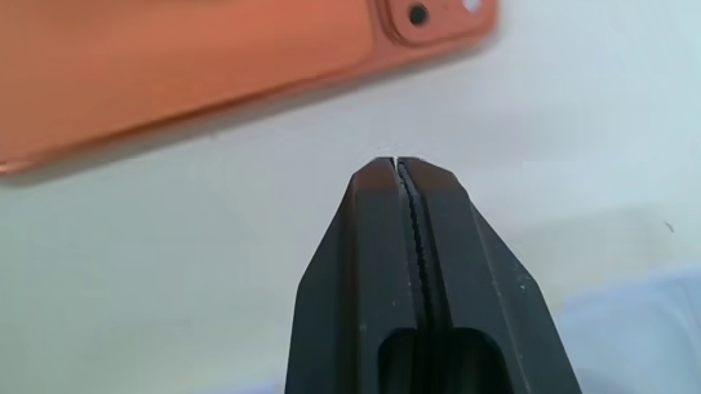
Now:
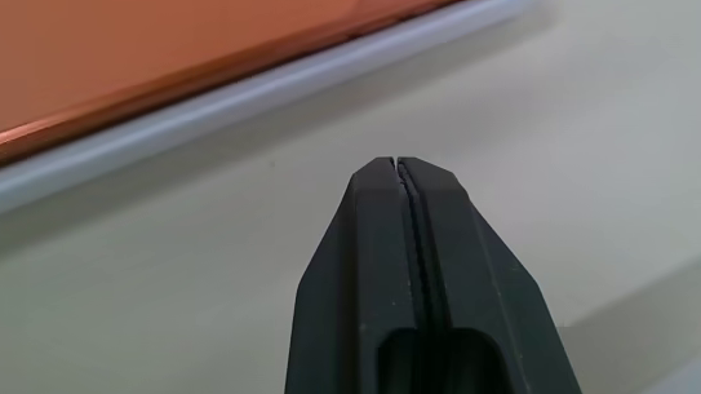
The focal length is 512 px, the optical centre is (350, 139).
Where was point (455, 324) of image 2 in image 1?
on the gripper
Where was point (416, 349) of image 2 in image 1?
on the gripper
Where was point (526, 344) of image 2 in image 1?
on the gripper
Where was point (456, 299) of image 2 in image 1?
on the gripper
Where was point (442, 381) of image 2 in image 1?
on the gripper
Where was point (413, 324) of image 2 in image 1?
on the gripper
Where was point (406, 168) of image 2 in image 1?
on the gripper
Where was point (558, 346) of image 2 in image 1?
on the gripper
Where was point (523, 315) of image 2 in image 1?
on the gripper
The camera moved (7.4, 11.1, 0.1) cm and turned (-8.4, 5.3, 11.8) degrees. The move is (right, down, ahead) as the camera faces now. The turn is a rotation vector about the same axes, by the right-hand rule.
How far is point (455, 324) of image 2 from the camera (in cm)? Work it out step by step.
Same point in image 1: it moves with the camera, so can't triangulate
Depth ≈ 5.7 cm
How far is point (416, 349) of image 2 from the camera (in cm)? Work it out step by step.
Same point in image 1: it moves with the camera, so can't triangulate
Depth ≈ 5.9 cm
